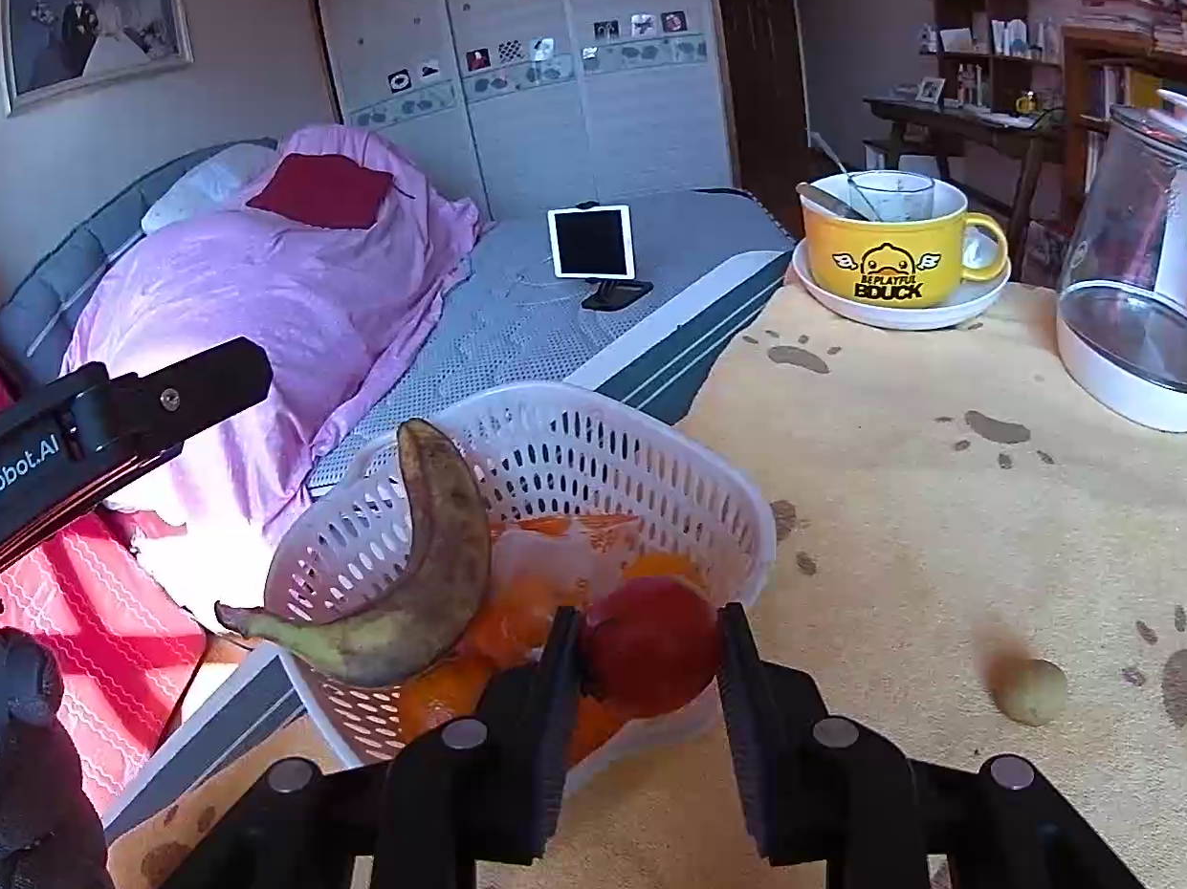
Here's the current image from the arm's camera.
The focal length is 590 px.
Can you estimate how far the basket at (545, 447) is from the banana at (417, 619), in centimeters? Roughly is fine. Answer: 12 cm
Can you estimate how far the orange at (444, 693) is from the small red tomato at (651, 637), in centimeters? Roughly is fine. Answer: 11 cm
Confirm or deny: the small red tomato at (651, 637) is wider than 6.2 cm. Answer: no
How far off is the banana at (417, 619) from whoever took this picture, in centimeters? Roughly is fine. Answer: 18 cm
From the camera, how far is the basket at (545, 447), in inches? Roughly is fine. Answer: 11 in
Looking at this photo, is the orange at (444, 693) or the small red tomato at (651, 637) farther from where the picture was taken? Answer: the orange
